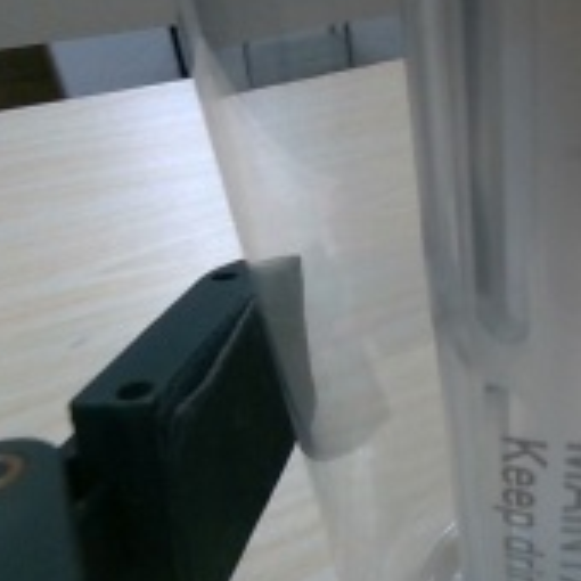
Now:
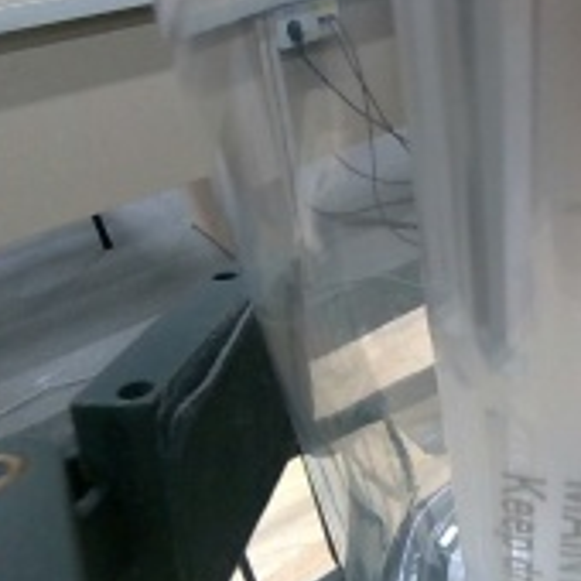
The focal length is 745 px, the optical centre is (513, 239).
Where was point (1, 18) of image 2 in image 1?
out of view
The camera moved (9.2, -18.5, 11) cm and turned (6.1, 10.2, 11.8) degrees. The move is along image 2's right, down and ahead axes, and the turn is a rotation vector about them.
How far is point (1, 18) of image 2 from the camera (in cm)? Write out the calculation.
In image 1: out of view, so can't triangulate
Estimated depth ~ 120.3 cm
